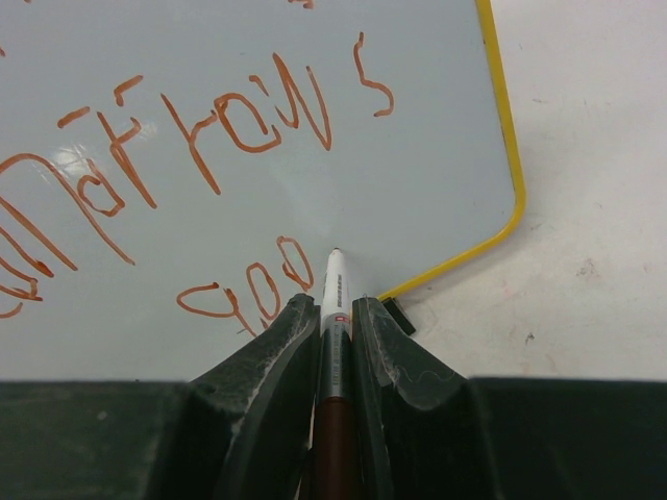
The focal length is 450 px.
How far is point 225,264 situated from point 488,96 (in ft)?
0.506

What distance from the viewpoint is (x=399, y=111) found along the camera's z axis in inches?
8.30

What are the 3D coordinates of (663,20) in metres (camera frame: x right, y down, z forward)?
(0.252, -0.176, 0.335)

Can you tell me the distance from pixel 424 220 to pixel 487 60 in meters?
0.084

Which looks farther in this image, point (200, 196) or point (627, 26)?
point (627, 26)

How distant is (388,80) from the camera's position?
202 mm

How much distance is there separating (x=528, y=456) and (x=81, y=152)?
0.203 m

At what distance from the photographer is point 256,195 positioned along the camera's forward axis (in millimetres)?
216

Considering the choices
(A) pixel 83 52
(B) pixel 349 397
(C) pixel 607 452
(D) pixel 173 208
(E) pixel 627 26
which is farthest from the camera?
(E) pixel 627 26

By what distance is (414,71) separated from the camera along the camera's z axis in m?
0.203

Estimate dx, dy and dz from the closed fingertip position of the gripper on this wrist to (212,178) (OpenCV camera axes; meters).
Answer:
(-0.056, -0.050, 0.057)

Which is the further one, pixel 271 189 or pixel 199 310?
pixel 199 310

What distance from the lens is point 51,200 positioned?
19.3 cm

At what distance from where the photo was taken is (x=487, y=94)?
8.53 inches

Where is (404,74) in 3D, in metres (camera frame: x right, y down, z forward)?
(0.032, -0.079, 0.203)

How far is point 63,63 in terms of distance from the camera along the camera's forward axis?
16.9 cm

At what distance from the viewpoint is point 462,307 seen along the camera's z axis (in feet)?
0.884

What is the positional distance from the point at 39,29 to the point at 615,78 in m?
0.352

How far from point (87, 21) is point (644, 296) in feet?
0.971

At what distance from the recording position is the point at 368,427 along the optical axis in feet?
0.270

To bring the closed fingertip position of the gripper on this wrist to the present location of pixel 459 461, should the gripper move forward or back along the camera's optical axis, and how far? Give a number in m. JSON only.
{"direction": "back", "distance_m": 0.114}

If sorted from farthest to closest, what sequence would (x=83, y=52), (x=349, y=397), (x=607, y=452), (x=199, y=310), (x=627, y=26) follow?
1. (x=627, y=26)
2. (x=199, y=310)
3. (x=83, y=52)
4. (x=349, y=397)
5. (x=607, y=452)

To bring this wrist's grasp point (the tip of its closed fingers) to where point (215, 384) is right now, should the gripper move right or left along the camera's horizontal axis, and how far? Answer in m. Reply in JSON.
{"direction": "left", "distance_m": 0.020}

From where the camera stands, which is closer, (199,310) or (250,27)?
(250,27)

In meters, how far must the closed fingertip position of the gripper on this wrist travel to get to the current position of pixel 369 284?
0.112

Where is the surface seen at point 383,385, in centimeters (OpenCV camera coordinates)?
(0.8, 2.2, 7.4)

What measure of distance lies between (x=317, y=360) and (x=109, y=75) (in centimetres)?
14.1
